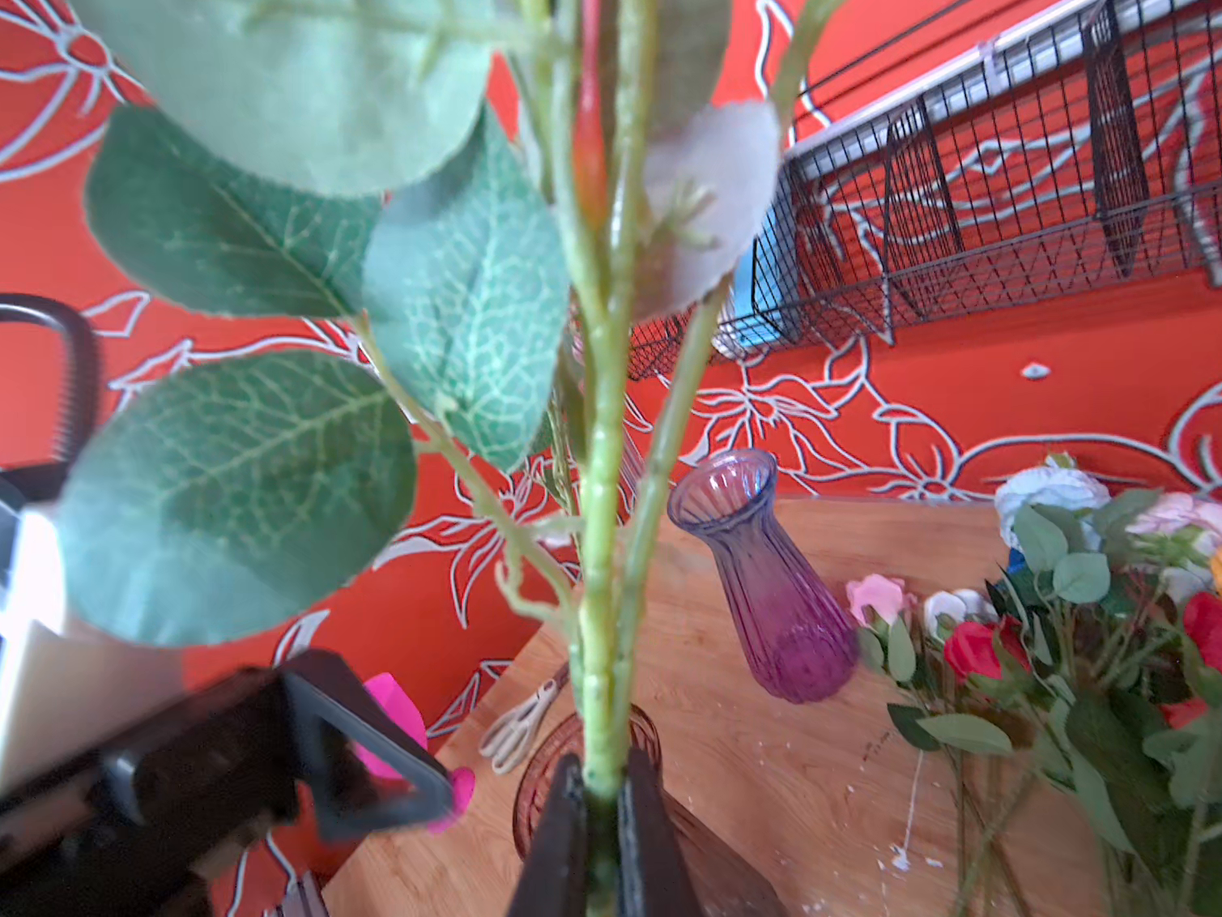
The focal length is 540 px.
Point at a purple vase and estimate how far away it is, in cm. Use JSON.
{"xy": [792, 622], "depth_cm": 48.4}
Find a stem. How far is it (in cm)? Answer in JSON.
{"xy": [975, 865], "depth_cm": 35.0}
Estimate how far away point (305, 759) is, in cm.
20.8
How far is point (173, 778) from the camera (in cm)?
16.8
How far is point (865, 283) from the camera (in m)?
0.53
